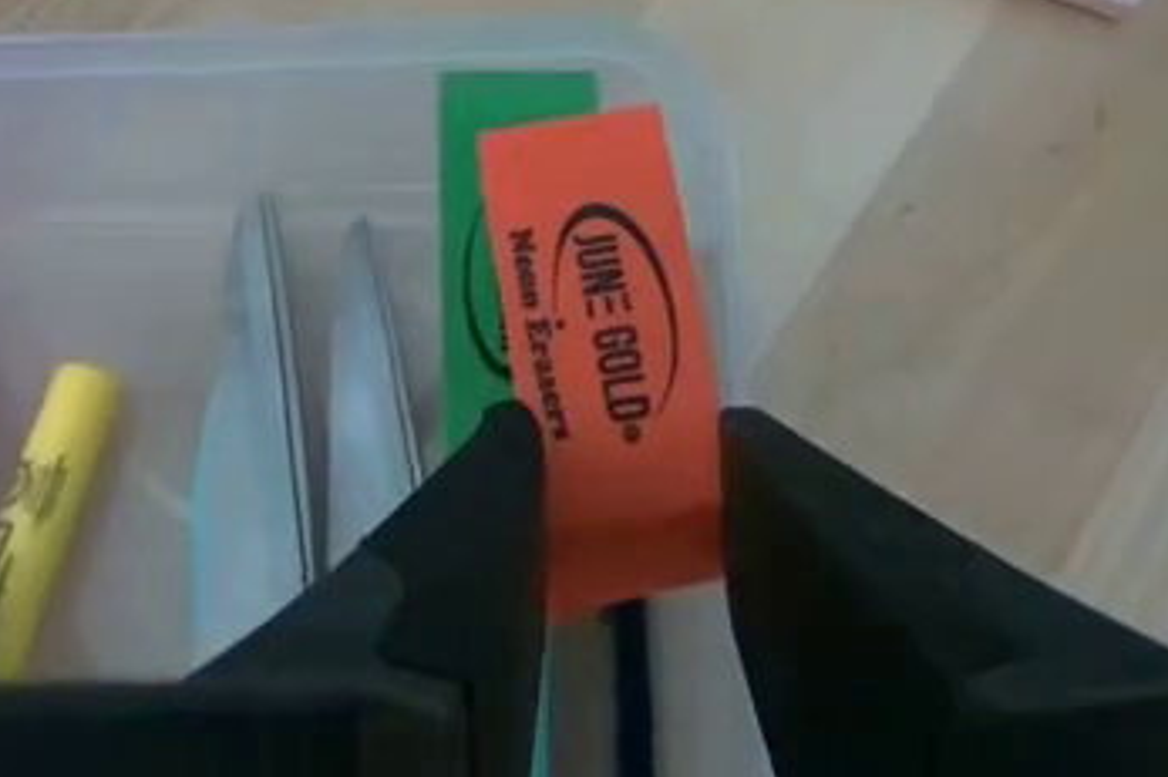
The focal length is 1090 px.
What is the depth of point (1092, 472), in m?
0.143
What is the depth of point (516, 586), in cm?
7.5
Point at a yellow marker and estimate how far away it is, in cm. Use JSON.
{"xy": [38, 516], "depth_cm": 13.8}
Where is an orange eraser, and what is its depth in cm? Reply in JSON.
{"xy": [607, 324], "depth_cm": 10.6}
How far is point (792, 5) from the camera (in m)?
0.171
